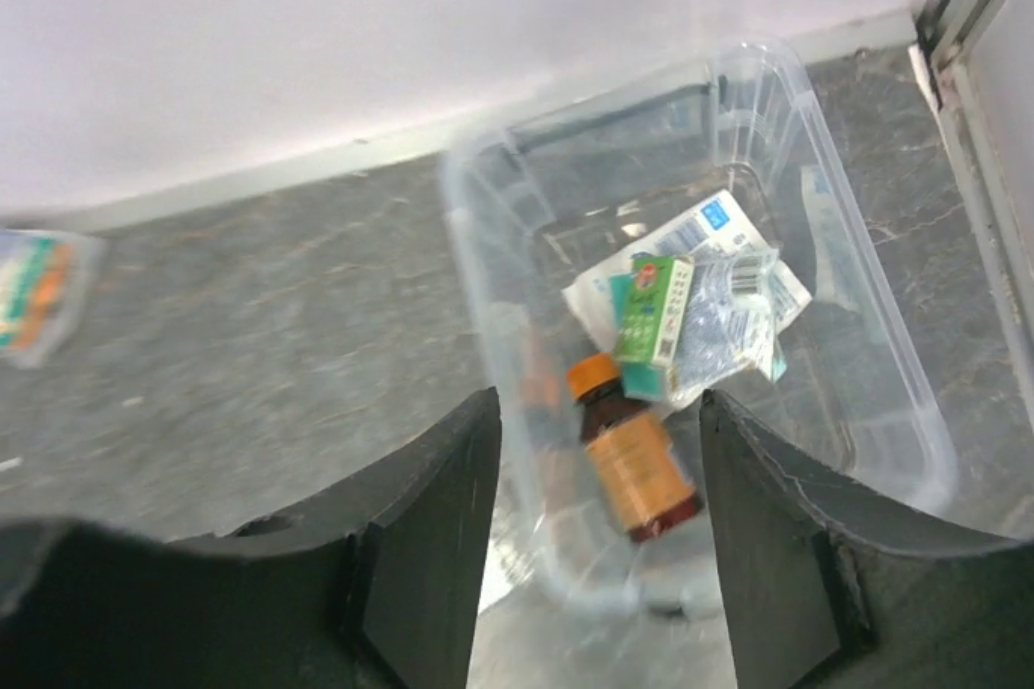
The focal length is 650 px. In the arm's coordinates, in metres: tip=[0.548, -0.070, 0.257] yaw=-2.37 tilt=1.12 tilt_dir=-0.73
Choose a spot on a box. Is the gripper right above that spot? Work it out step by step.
Box: pixel (570, 177)
Spot straight below the gripper: (655, 446)
Error right in the picture ≈ -0.048 m
Error up in the picture ≈ 0.154 m
Picture right, in the arm's axes = (cos(yaw), sin(yaw)) = (cos(-2.37), sin(-2.37)) = (-0.717, -0.697)
Picture up, in the arm's axes = (-sin(yaw), cos(yaw)) = (0.697, -0.717)
Move = error right × picture right + error up × picture up = -0.048 × (-0.717, -0.697) + 0.154 × (0.697, -0.717) = (0.142, -0.077) m
New position = tip + move = (0.548, -0.070) + (0.142, -0.077) = (0.690, -0.147) m
Length of the move = √(0.142² + (-0.077)²) = 0.162 m
Lined up (within 0.02 m)? 0.162 ≥ 0.02, so no
